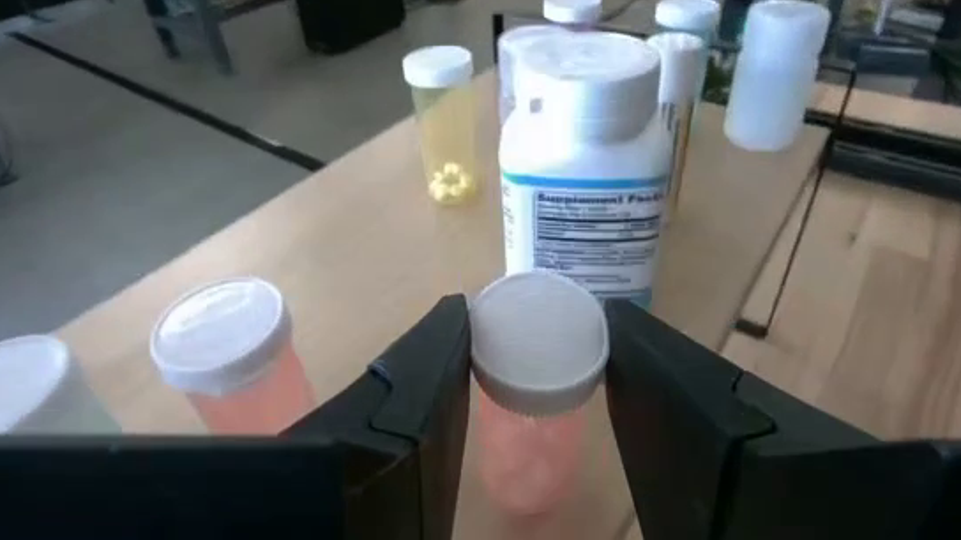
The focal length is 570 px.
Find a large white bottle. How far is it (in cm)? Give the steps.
Pixel: (585, 143)
Edges: (501, 150), (667, 174)
Size in the image = sqrt((667 - 501)^2 + (174 - 150)^2) = 168 px
Real size: about 4.8 cm
Distance from the camera = focal length * real size / size in the image = 570 * 4.8 / 168 = 16.3 cm
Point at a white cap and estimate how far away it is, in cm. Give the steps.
Pixel: (537, 320)
Edges: (536, 272), (543, 415)
Size in the image = sqrt((543 - 536)^2 + (415 - 272)^2) = 143 px
Real size: about 2.6 cm
Distance from the camera = focal length * real size / size in the image = 570 * 2.6 / 143 = 10.4 cm
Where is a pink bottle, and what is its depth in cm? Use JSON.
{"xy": [225, 355], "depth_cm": 10.8}
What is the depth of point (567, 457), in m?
0.141
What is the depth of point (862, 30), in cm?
204.0
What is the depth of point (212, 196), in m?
2.084
